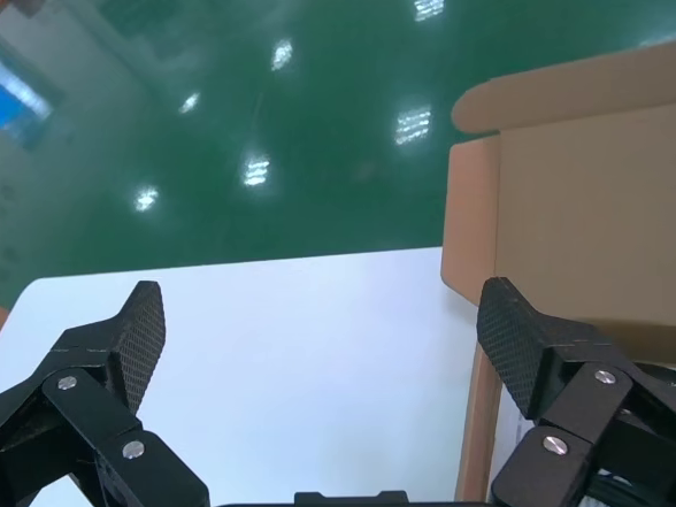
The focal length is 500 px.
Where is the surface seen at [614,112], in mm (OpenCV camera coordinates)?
(232, -119, 446)

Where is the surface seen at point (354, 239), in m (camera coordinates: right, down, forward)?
(0.047, -0.041, 1.546)

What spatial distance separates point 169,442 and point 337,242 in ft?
3.387

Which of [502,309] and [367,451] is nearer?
[502,309]

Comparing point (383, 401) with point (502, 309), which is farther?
point (383, 401)

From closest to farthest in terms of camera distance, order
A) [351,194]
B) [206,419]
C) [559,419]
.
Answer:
[559,419]
[206,419]
[351,194]

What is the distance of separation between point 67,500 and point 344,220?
113.3 cm

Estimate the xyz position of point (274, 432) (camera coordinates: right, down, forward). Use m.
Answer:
(-0.070, 0.196, 0.538)

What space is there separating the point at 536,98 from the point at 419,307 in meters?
0.227

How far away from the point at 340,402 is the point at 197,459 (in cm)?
19.3

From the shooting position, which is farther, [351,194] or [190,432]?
[351,194]

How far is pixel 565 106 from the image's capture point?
463 mm

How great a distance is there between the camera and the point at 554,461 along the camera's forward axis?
0.080 m

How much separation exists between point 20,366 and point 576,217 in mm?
891

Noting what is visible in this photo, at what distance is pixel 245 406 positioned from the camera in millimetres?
572

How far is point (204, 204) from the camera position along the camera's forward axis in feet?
6.537

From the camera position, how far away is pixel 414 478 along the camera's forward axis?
450 millimetres

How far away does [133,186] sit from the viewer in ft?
7.604

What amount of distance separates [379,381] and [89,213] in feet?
7.536

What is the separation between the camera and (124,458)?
76mm

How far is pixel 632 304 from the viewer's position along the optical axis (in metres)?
0.375

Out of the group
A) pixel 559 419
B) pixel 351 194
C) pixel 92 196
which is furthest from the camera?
pixel 92 196

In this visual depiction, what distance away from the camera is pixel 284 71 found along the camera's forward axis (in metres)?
2.168
